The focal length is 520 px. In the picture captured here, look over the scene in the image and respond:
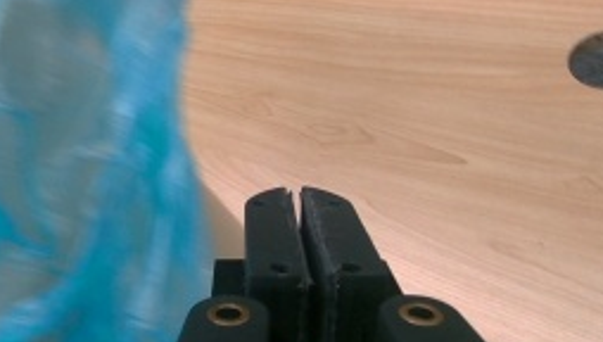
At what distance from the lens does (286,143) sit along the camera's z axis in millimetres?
443

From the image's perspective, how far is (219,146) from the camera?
0.466m

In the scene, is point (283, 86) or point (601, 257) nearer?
point (601, 257)

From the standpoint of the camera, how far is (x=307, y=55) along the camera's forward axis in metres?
0.479

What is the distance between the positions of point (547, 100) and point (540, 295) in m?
0.140

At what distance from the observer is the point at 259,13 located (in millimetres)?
526

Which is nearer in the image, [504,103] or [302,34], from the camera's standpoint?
[504,103]

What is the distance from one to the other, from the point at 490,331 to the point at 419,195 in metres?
0.103

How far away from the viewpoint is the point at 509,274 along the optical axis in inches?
13.35

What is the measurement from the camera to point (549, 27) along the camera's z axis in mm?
411

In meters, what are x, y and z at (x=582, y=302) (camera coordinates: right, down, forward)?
(0.165, 0.079, 0.319)

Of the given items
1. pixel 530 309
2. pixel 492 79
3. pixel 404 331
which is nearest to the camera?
pixel 404 331

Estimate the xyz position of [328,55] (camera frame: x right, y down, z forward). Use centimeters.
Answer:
(2.3, -10.2, 47.0)

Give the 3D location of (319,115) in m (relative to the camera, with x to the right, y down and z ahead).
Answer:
(0.014, -0.047, 0.445)

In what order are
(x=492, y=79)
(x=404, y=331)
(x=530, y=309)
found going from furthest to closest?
(x=492, y=79) > (x=530, y=309) > (x=404, y=331)

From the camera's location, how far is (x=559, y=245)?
0.338m

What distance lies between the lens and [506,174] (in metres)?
0.369

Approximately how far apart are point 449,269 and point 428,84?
151 mm

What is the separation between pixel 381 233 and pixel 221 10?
0.309 meters

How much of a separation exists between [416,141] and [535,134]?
7.9 centimetres

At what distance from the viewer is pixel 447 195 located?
1.232 ft

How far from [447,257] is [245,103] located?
22.8 centimetres

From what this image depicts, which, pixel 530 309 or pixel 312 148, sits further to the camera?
pixel 312 148
